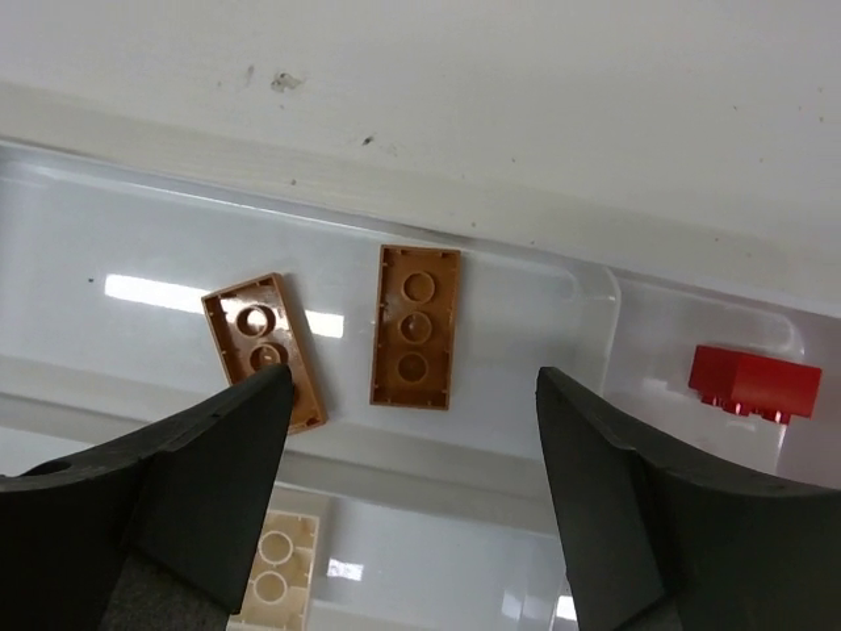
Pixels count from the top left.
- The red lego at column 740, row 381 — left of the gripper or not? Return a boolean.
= False
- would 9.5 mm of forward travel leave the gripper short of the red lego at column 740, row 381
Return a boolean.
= True
